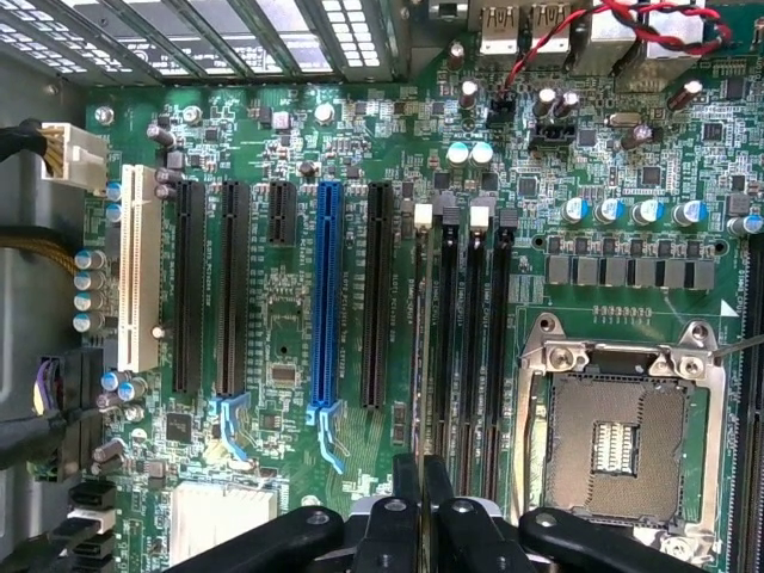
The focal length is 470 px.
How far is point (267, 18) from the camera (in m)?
0.151
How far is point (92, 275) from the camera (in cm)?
20.4
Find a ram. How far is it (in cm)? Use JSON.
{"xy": [420, 357], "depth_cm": 19.0}
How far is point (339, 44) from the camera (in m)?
0.164
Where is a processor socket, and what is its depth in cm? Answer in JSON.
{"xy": [616, 435], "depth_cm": 18.3}
